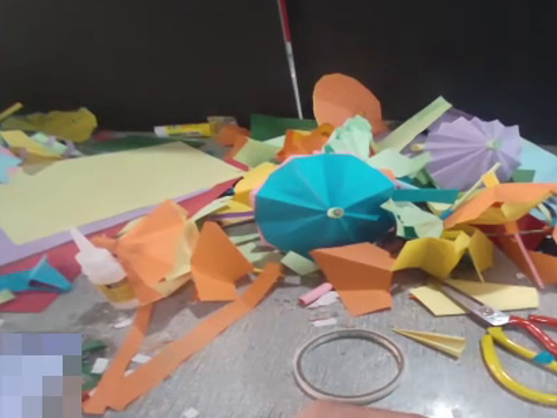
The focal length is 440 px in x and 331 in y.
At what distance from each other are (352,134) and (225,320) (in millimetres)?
298

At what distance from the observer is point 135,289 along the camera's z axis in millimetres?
406

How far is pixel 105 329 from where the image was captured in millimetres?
399

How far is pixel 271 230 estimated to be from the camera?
0.43 metres

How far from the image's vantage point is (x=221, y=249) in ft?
1.37

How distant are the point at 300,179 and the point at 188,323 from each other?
7.80 inches

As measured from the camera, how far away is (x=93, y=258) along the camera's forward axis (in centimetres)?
39.3

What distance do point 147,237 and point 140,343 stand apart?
0.12m

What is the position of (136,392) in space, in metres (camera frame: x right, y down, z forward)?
(-0.108, 0.178, 0.319)

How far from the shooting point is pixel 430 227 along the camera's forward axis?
41.3 cm

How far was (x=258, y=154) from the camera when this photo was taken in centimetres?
67.9

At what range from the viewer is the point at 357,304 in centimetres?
38.4

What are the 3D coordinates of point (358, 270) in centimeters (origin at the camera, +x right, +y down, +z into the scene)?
(7.1, 7.2, 39.8)

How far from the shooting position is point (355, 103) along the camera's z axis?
742 millimetres

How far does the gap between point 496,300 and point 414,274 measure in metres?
0.09

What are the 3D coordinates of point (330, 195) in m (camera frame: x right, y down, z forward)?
(0.048, -0.015, 0.422)

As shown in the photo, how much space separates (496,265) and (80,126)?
0.77 meters

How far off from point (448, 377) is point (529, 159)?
42.7cm
